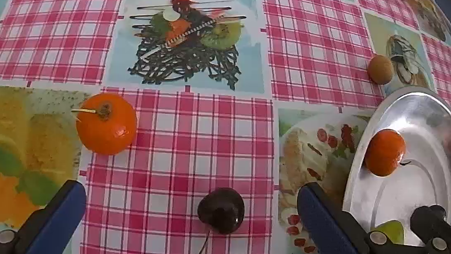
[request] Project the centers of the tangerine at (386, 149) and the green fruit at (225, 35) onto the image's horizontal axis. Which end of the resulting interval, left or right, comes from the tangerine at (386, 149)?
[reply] Right.
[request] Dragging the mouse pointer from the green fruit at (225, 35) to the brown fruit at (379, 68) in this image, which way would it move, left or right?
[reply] Right.
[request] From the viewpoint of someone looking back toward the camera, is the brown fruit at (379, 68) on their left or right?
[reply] Left.
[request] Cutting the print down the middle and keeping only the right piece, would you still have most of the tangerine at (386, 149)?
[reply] Yes.
